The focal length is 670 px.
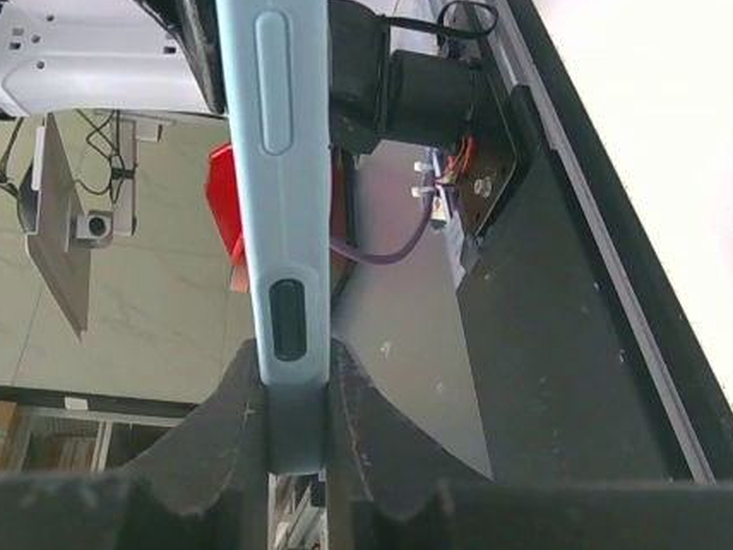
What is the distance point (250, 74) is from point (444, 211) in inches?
17.26

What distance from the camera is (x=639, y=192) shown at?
0.302m

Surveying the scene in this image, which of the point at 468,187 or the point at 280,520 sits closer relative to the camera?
the point at 468,187

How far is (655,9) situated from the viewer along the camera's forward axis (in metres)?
0.306

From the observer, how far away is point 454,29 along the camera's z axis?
466mm

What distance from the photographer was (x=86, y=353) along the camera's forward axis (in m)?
2.635

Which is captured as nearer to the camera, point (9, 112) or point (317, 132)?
point (317, 132)

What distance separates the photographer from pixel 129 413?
2.605m

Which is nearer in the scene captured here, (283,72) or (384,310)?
(283,72)

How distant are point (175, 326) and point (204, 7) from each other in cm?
279.1

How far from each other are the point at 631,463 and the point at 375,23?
0.300 metres

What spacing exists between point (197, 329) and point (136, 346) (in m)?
0.268

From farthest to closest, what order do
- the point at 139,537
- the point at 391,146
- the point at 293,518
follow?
the point at 293,518, the point at 391,146, the point at 139,537

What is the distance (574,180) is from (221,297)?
2707mm

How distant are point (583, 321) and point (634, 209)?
0.057 metres

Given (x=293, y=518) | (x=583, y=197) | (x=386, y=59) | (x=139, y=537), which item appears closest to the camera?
(x=139, y=537)

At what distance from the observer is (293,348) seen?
112 mm

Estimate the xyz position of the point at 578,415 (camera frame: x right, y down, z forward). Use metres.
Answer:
(0.097, 0.065, 0.316)

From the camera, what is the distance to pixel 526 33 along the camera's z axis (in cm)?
43.0

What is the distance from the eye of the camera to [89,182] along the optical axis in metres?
0.907

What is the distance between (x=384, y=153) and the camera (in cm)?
72.5

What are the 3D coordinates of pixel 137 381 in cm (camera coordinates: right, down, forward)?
(-92.1, 42.7, 261.8)

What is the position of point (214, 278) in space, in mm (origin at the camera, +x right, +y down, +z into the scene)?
(-693, 15, 3003)
